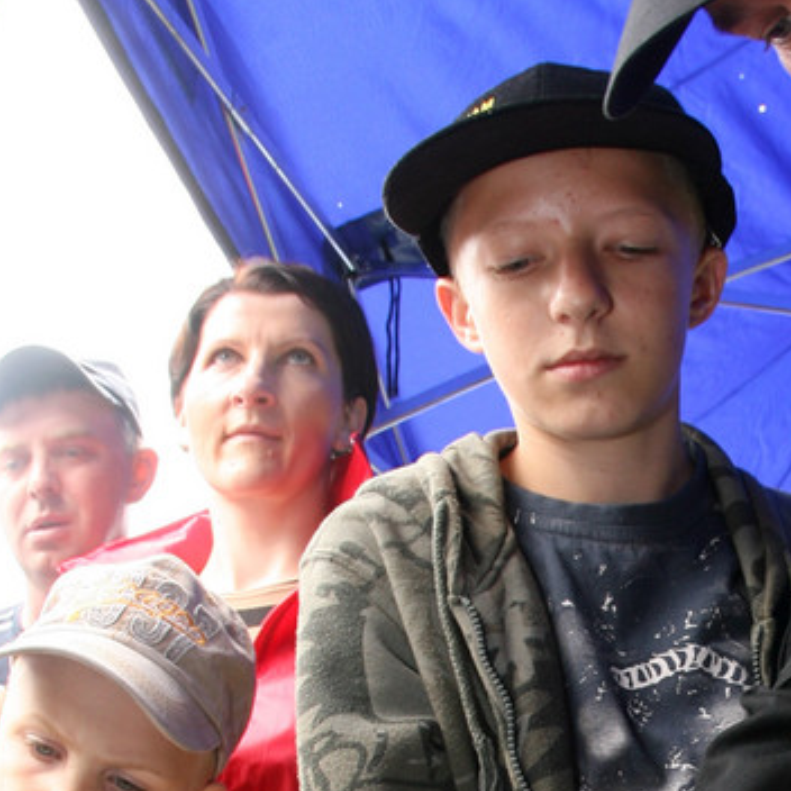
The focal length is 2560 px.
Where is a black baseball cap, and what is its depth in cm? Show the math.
Location: (544, 129)
Edge pixels: (392, 169), (706, 129)
Size in the image = √((706 − 392)² + (169 − 129)²) = 317 px
Real size ≈ 18.4 cm
Distance from the camera = focal length × real size / size in the image = 2560 × 18.4 / 317 = 148.6 cm
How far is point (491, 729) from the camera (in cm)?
135.5
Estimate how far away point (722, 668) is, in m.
1.416
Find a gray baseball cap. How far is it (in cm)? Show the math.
Location: (153, 646)
Edge pixels: (50, 587), (250, 702)
Size in the image = √((250 − 50)² + (702 − 587)²) = 231 px
Real size ≈ 14.3 cm
Distance from the camera = focal length × real size / size in the image = 2560 × 14.3 / 231 = 158.5 cm
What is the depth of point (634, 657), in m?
1.432
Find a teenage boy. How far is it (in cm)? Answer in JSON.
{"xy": [524, 771], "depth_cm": 134.1}
